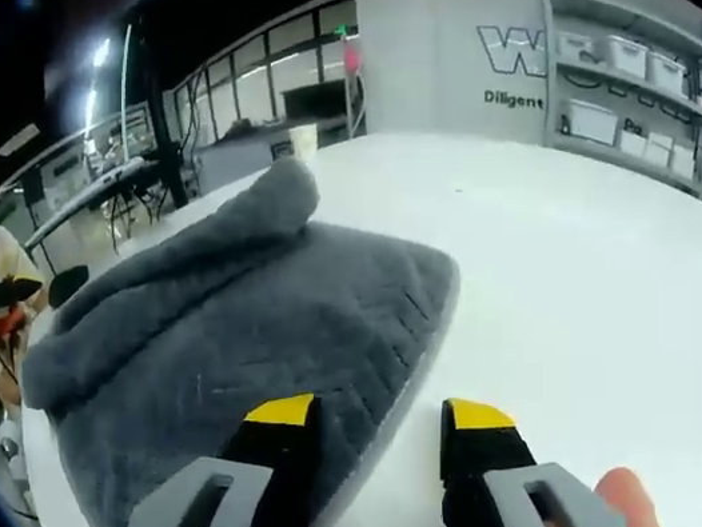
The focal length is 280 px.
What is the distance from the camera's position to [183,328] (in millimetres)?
181

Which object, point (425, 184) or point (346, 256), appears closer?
point (346, 256)

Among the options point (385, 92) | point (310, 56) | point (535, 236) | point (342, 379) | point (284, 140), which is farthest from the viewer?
point (310, 56)

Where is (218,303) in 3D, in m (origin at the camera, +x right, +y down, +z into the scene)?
(-0.104, 0.030, 0.202)

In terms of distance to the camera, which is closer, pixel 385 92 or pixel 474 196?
pixel 474 196

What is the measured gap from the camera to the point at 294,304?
190 mm

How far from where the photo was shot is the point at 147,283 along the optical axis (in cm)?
18.3

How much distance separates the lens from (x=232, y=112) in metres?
4.214

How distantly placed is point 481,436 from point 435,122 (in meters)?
2.701

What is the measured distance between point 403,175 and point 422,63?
2344 mm

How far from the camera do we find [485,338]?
150 millimetres

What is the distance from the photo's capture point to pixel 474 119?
209.4 cm

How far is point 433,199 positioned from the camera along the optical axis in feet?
1.115

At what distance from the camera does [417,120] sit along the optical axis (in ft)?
7.736

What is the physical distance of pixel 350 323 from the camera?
0.555 ft

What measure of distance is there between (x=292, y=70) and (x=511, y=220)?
160.83 inches

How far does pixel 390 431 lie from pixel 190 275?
18.5cm

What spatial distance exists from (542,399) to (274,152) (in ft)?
7.045

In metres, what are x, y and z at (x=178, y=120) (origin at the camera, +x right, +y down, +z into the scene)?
(-3.505, -2.855, 4.327)

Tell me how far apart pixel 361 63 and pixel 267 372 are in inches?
111.66

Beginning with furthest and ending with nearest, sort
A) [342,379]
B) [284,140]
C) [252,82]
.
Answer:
[252,82]
[284,140]
[342,379]

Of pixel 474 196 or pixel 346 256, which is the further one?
pixel 474 196

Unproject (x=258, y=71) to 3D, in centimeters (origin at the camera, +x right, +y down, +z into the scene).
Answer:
(-150.5, -300.0, 348.6)
